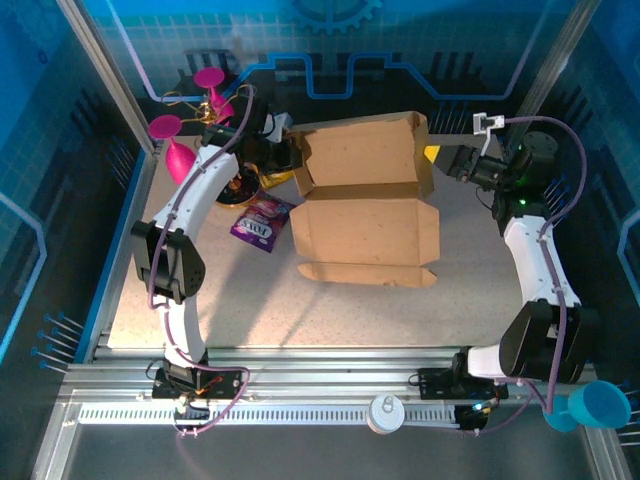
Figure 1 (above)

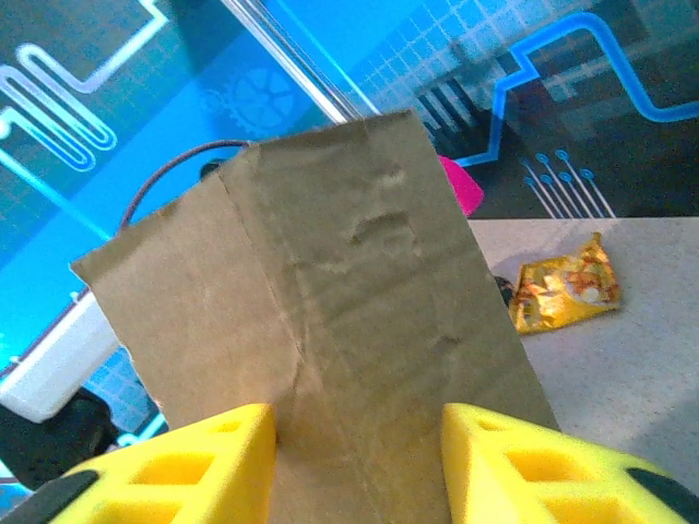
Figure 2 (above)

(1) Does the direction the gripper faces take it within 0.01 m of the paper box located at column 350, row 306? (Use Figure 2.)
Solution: no
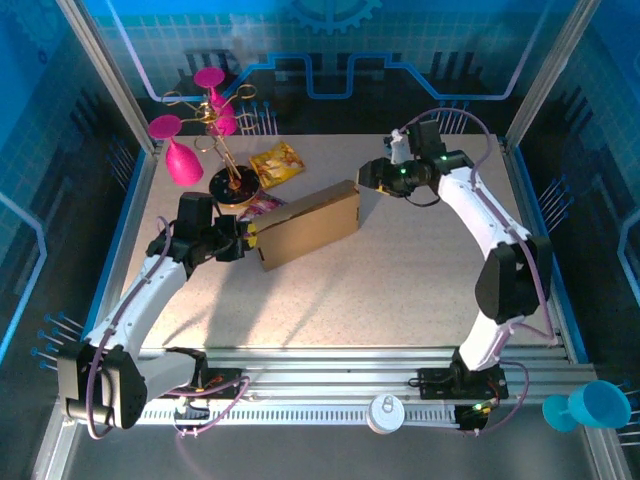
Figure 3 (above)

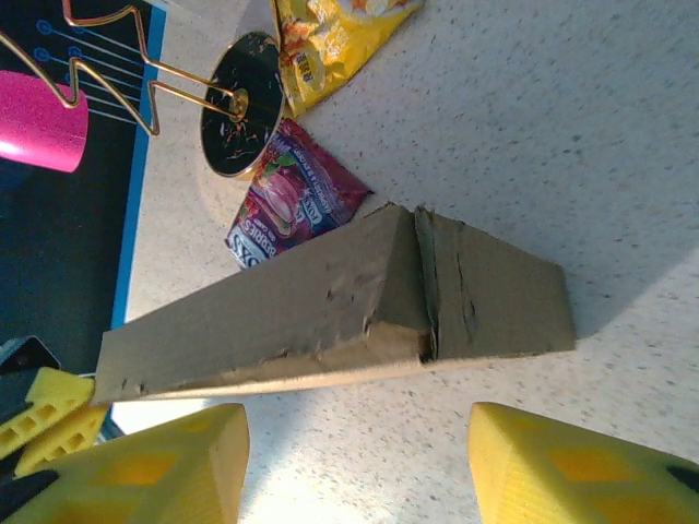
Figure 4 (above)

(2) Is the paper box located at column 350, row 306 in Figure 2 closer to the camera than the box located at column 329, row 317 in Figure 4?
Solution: yes
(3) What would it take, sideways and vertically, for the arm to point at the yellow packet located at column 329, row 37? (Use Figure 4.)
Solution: 0.022 m to the left, then 0.087 m up
